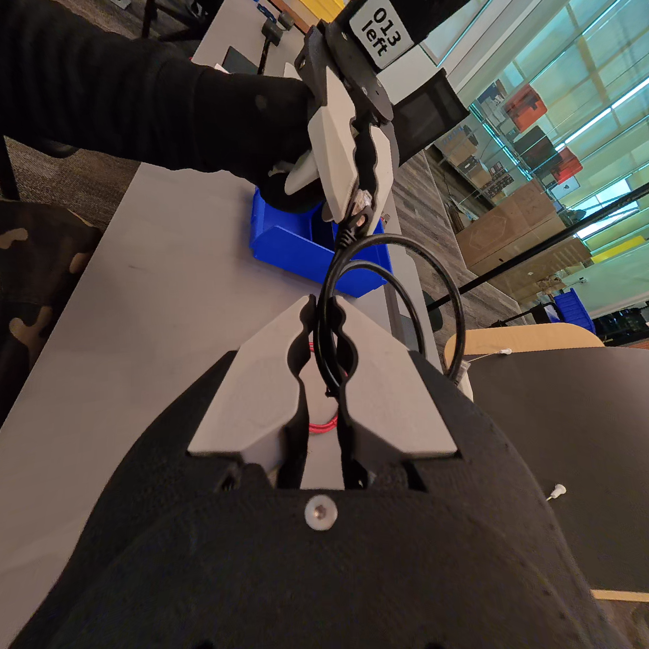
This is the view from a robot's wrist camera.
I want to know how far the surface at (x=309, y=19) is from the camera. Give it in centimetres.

around 136.4 centimetres

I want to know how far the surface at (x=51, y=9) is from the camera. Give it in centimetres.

around 22.1 centimetres

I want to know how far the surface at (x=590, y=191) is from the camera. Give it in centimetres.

around 449.6 centimetres

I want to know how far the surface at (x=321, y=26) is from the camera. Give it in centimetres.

around 18.1 centimetres

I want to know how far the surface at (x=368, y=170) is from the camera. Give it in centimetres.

around 17.6 centimetres

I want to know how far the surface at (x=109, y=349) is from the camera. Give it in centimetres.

around 32.2 centimetres

